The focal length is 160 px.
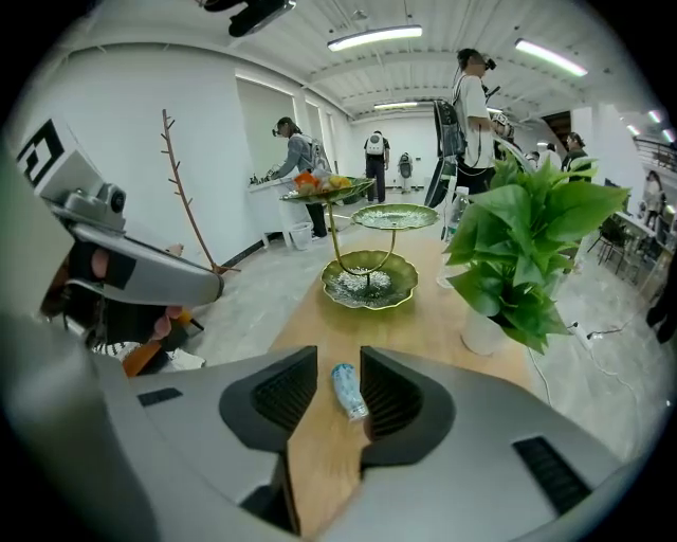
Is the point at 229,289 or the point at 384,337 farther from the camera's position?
the point at 229,289

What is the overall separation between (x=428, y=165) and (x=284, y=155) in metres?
4.326

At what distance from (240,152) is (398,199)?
10.745 feet

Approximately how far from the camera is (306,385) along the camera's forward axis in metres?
0.084

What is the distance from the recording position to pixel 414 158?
13.508 feet

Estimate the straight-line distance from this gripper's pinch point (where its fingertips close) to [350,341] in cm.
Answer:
20.5

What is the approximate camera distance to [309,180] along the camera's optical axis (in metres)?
0.199

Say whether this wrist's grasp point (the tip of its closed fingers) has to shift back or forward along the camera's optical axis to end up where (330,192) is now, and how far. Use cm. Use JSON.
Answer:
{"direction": "forward", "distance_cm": 9.9}

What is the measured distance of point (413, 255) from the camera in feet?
1.684

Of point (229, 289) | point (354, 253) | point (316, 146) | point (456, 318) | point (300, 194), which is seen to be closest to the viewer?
point (300, 194)

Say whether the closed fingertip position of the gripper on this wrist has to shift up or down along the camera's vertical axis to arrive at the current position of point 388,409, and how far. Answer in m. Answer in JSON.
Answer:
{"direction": "down", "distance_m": 0.027}

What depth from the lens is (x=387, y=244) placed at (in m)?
0.612

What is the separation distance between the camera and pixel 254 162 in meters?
1.796

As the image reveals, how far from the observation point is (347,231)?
2.104 metres

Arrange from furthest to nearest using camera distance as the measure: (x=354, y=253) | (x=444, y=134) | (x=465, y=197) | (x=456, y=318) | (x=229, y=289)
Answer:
(x=229, y=289)
(x=444, y=134)
(x=354, y=253)
(x=465, y=197)
(x=456, y=318)

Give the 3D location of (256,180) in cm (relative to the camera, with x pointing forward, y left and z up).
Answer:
(173.3, 100.5, 111.1)

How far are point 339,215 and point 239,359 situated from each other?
2672 millimetres

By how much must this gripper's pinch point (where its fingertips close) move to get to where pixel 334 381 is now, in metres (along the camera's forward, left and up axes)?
(0.105, -0.004, -0.116)

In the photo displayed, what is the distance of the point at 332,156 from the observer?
12.401 feet

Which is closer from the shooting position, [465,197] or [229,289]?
[465,197]

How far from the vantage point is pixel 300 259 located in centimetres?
161.0

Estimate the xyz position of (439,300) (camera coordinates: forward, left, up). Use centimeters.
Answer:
(33.5, -24.1, -7.3)

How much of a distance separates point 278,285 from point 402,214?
116.0 cm

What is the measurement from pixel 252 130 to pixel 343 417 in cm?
283.7

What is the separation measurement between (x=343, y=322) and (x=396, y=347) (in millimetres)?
120

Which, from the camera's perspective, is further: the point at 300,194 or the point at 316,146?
the point at 316,146

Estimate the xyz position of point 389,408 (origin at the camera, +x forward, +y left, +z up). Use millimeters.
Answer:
(71, -30, -78)
